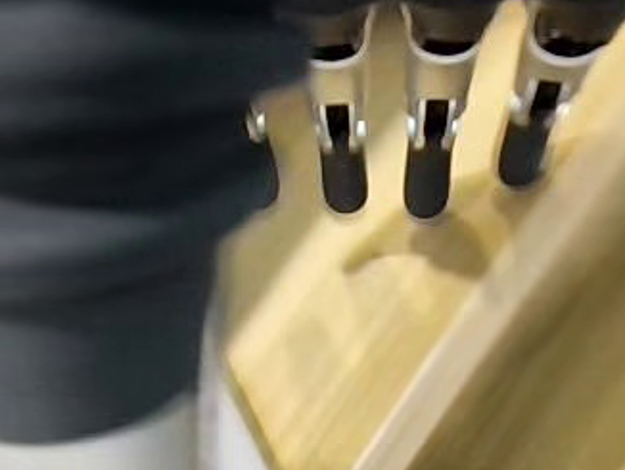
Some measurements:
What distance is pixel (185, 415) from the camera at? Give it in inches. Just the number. 2.8
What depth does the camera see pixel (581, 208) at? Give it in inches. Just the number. 5.8
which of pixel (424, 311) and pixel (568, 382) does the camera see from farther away pixel (424, 311)
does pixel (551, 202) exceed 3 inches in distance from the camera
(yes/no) Yes
